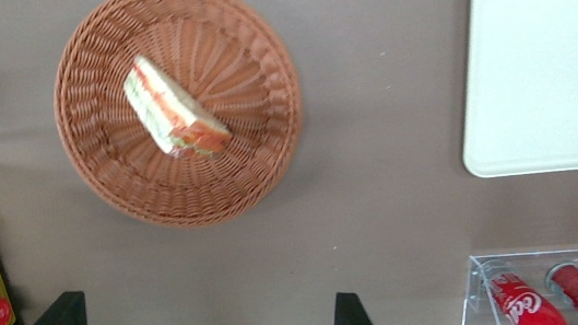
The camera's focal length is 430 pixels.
Using the basket seen at <102, 163> as the anchor, which vertical direction in the image is the sandwich? Pick up or down.
a: up
b: down
a
is the basket seen at <102, 163> on the right or left of the robot hand in this shot?
a: left
b: right
a
Which way should the gripper move sideways to get away from the sandwich, left or right?
a: right
b: left
a
Hey, if I nudge the gripper 5.2 in forward, are the fingertips going to end up short of the sandwich?
a: No
b: Yes
b
